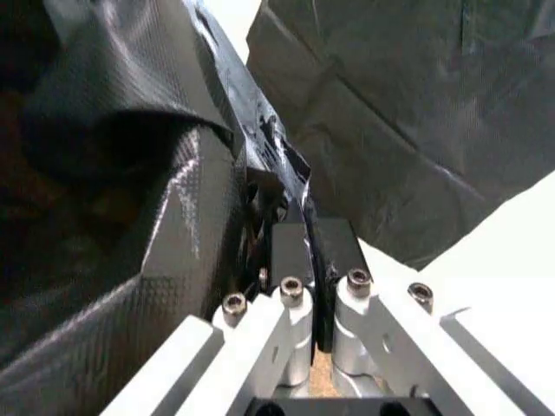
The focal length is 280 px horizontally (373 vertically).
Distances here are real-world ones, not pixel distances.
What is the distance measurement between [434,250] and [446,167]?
4.09 inches

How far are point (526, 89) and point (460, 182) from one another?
82mm

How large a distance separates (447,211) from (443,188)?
2.7 cm

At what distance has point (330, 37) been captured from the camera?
0.279 metres

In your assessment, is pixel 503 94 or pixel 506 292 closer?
pixel 503 94

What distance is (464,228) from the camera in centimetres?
32.9

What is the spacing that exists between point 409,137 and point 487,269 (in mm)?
195

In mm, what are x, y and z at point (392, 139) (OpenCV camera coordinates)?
(126, -56, 297)

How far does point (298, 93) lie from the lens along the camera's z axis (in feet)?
1.068

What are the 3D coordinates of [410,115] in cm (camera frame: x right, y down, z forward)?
(13.6, -7.1, 27.8)

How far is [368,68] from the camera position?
0.896 ft

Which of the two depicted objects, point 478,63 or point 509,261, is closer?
point 478,63

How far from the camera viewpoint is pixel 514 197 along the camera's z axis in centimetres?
32.2

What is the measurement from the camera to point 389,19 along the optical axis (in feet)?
0.805

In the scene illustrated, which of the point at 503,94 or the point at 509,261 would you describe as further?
the point at 509,261

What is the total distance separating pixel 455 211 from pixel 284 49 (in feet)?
0.779

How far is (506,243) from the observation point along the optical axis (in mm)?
338

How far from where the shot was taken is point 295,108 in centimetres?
33.8

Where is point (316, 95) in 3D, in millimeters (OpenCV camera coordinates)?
(48, -97, 316)

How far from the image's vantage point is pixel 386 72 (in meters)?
0.268

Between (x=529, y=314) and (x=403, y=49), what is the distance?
0.310 meters
